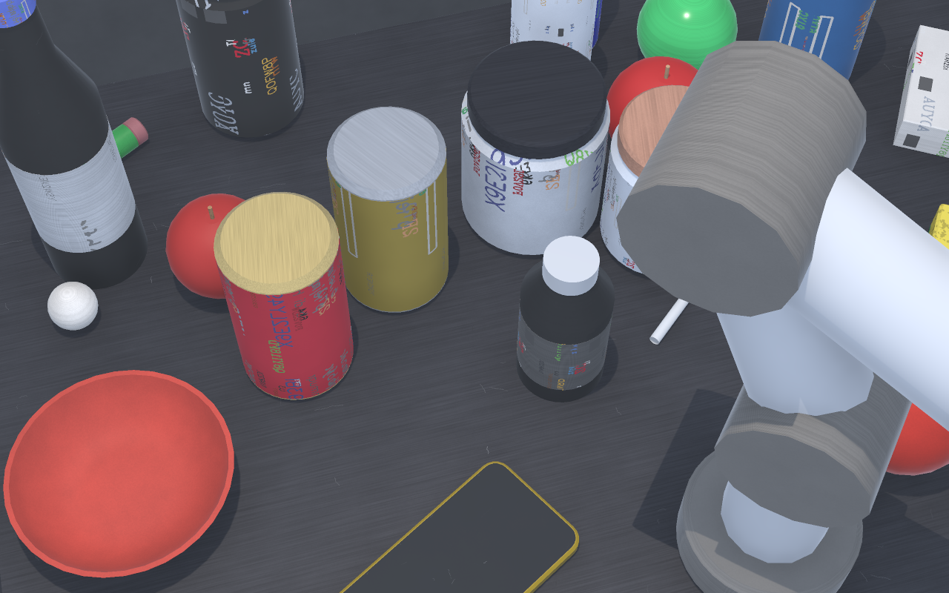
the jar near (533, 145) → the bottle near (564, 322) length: 11 centimetres.
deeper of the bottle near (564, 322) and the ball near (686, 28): The ball.
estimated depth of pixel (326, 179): 91 centimetres.
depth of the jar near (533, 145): 79 centimetres.
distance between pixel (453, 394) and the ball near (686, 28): 29 centimetres.
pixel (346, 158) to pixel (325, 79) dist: 21 centimetres.
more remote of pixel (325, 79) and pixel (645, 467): Pixel (325, 79).
